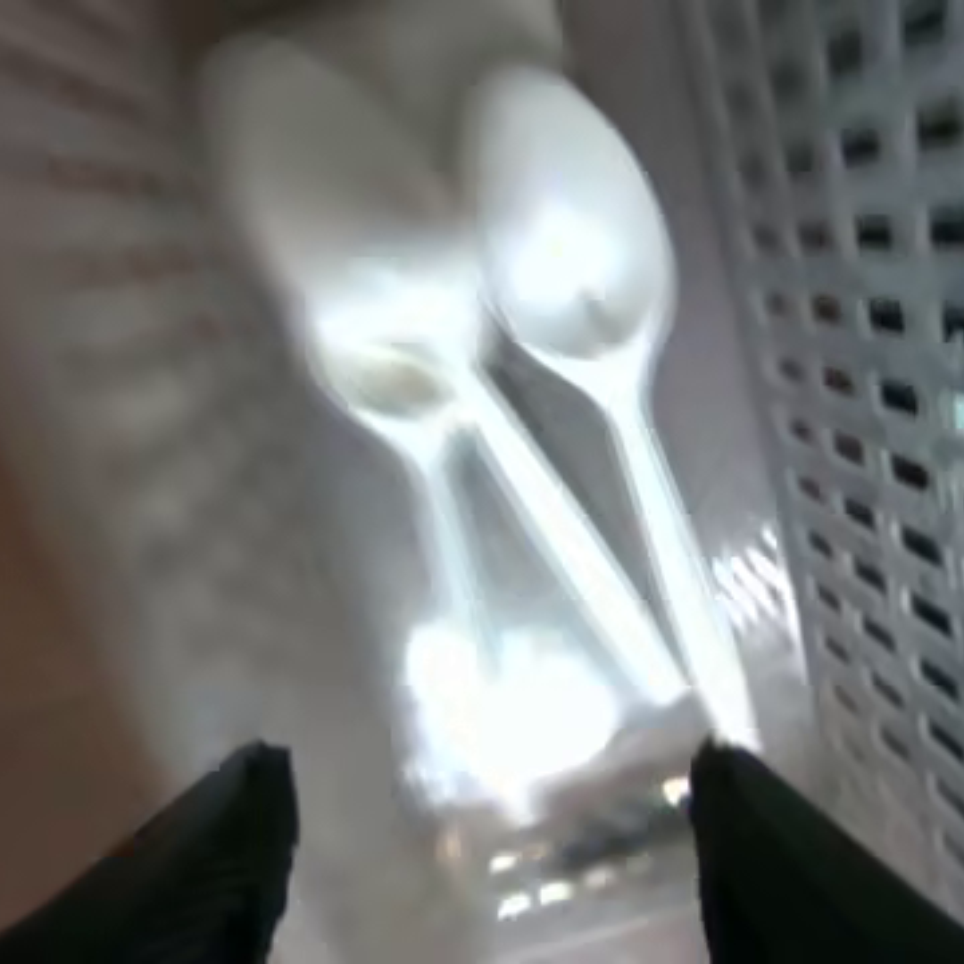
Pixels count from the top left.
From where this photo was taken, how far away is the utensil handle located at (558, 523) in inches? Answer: 9 inches
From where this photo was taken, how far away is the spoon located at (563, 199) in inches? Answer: 8 inches
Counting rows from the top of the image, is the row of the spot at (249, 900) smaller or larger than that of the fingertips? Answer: larger
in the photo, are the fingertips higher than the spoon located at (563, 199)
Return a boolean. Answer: false
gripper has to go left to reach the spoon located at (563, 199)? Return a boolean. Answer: false
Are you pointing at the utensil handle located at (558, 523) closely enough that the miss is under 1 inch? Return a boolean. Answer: false
